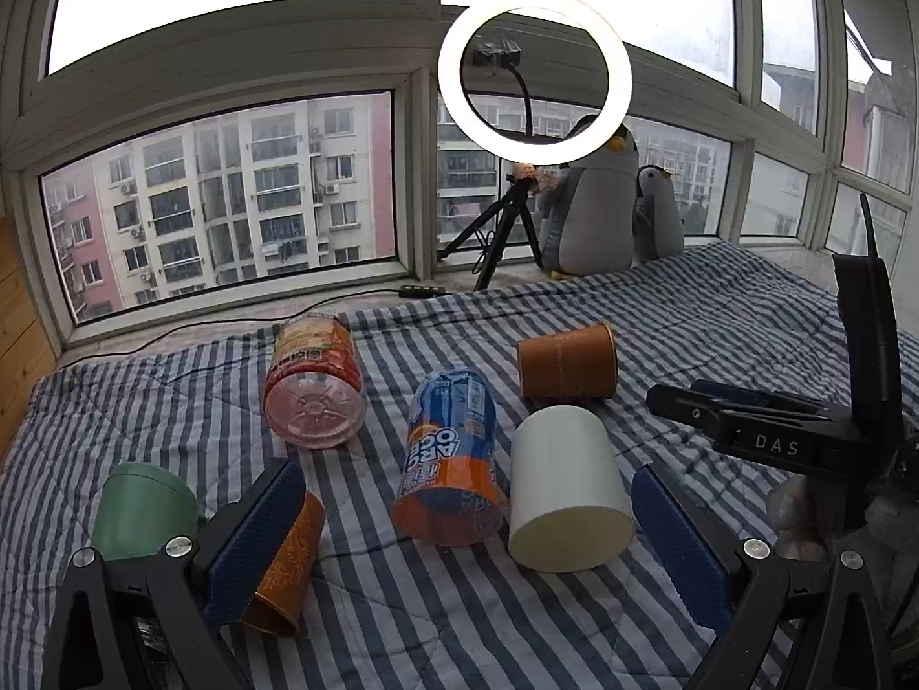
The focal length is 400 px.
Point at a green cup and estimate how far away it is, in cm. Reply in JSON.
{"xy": [145, 508], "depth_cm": 16.6}
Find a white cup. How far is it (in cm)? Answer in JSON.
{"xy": [569, 502], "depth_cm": 19.3}
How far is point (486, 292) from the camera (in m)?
0.554
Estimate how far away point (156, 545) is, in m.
0.154
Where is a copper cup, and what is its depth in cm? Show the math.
Position in the image: (565, 365)
Edge pixels: (519, 367), (616, 359)
Size in the image = sqrt((616 - 519)^2 + (367 - 359)^2) = 97 px
Real size: about 8.6 cm
Depth = focal length * real size / size in the image = 400 * 8.6 / 97 = 35.5 cm
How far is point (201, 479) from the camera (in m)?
0.264
